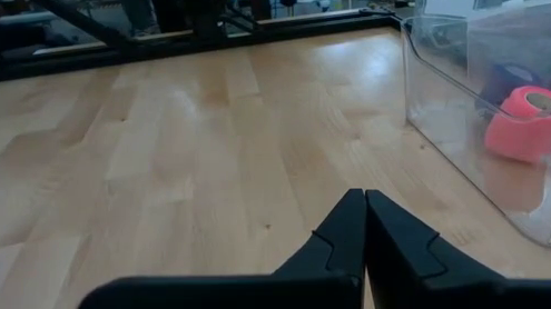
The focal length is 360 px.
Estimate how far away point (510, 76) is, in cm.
30.8
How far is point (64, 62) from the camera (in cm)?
62.7
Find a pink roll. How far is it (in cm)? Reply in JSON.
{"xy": [522, 139], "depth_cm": 31.8}
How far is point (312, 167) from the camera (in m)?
0.349
